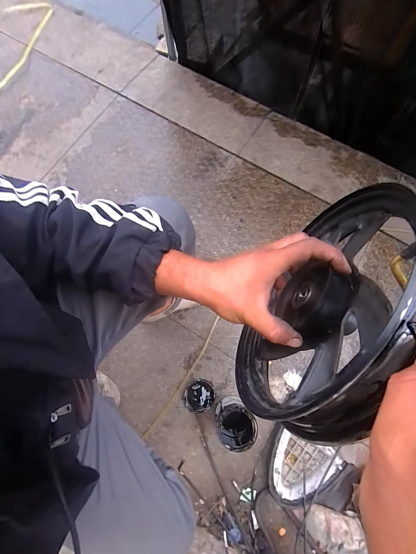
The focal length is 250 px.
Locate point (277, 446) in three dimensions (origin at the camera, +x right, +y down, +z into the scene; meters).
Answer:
(0.204, 0.502, 0.750)

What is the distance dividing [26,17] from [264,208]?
1.344 metres

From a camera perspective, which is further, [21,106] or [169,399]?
[21,106]

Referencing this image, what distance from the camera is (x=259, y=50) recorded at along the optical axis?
1.030m

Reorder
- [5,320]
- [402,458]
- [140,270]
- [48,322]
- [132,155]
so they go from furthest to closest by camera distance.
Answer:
[132,155], [140,270], [48,322], [5,320], [402,458]

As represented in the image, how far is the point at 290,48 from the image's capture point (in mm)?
1047

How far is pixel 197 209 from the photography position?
0.968 meters

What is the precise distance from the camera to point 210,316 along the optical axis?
866 millimetres

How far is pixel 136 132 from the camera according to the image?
1.055 metres

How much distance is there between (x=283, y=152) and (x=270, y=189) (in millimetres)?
186

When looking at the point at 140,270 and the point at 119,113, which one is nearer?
the point at 140,270

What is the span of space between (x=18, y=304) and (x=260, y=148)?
3.514ft

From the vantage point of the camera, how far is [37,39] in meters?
1.096

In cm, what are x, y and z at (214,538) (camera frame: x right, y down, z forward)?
(1.6, 71.2, 69.2)

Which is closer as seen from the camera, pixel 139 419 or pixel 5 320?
pixel 5 320

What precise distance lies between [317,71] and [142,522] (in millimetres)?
1597

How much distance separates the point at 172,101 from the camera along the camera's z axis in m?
1.092

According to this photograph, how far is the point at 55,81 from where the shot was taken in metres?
1.079

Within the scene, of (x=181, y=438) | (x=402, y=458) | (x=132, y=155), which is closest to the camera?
(x=402, y=458)

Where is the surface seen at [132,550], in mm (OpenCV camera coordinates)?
(-141, 512, 473)

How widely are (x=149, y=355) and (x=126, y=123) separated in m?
0.947

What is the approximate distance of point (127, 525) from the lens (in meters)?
0.478

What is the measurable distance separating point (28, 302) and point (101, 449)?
45.1 cm
